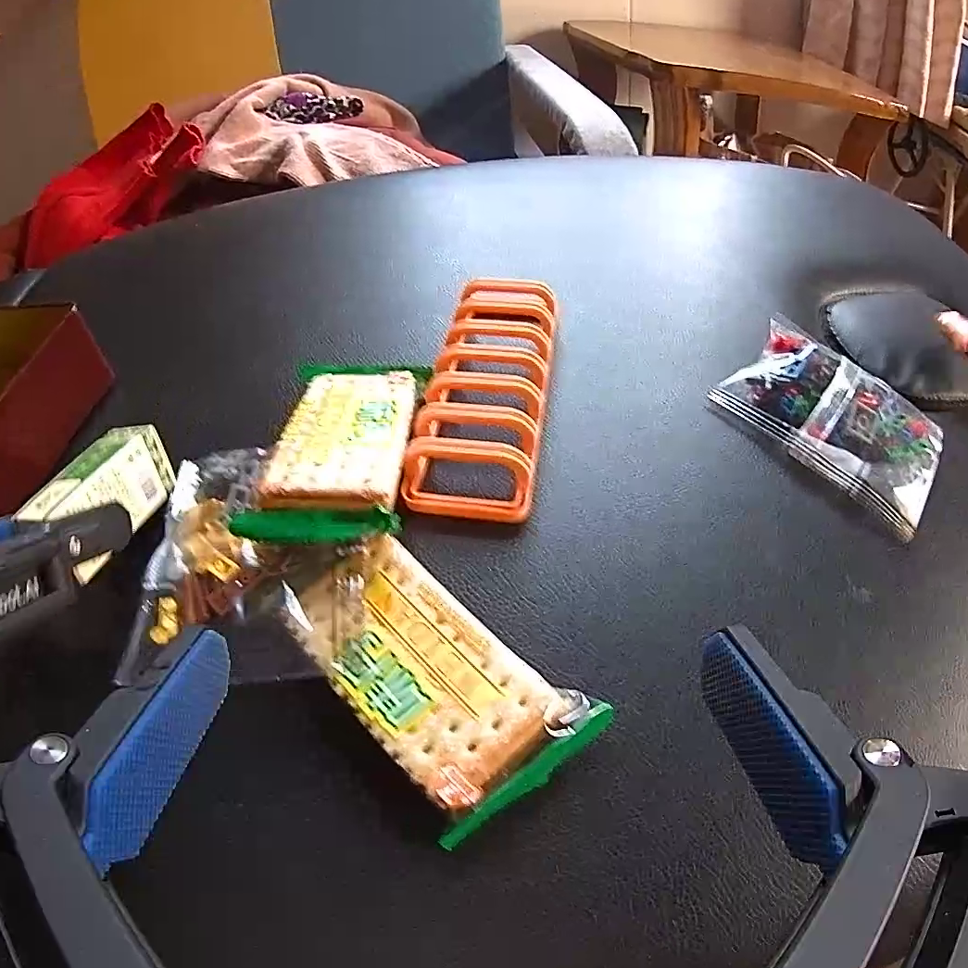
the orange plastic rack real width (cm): 5.1
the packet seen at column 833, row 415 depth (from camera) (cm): 21.7
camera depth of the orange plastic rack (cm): 26.9
